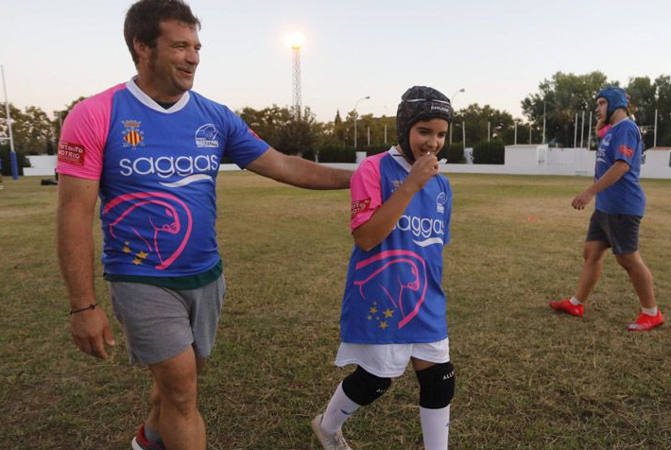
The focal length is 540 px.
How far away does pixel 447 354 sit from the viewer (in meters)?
2.46

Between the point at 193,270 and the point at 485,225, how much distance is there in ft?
34.2

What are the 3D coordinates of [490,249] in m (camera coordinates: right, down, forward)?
(2.64, 0.41, 8.95)

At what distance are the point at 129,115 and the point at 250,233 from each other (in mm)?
9219

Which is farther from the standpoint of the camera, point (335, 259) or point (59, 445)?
point (335, 259)

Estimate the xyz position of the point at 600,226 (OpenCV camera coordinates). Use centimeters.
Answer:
(257, 1, 500)

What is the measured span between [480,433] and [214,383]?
1.95 m

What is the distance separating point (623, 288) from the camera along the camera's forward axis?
6183 mm

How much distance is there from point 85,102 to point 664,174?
4164 centimetres

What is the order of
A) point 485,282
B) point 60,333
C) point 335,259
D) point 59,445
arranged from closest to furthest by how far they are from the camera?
1. point 59,445
2. point 60,333
3. point 485,282
4. point 335,259

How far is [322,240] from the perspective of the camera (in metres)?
10.2

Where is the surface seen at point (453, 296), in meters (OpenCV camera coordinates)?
(1.35, 0.82, 6.04)

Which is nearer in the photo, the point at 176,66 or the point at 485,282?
the point at 176,66

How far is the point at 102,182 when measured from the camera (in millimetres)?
2237

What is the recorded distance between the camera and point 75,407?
3.68 m

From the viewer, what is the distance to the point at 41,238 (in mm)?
11191

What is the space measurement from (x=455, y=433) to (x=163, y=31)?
101 inches

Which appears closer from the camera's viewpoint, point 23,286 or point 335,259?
point 23,286

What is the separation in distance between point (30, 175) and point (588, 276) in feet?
168

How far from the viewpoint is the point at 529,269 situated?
7253 millimetres

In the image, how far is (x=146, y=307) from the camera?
2.20m

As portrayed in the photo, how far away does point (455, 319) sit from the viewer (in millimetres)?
5187

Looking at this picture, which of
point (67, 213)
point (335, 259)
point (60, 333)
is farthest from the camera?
point (335, 259)
